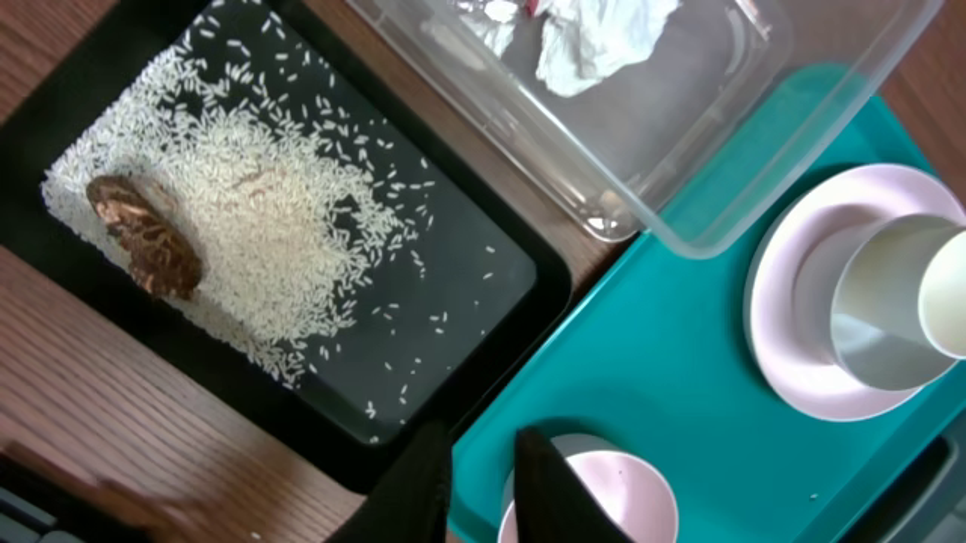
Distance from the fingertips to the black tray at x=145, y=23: 29.4 cm.
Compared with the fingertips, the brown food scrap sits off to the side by 17.1 cm to the left.
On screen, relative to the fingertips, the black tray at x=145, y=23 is higher.
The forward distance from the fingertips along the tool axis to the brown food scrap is 16.6 cm.
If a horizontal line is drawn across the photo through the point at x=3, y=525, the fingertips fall above it.
